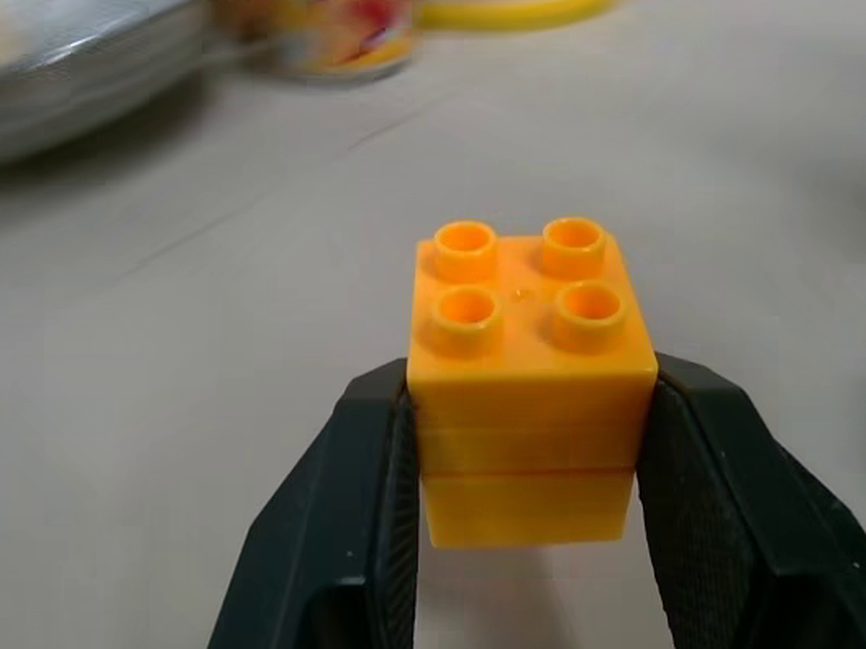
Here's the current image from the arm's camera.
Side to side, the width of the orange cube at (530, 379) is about 31 mm.
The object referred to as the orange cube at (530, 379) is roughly 51 mm long.
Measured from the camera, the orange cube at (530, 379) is 82 mm away.
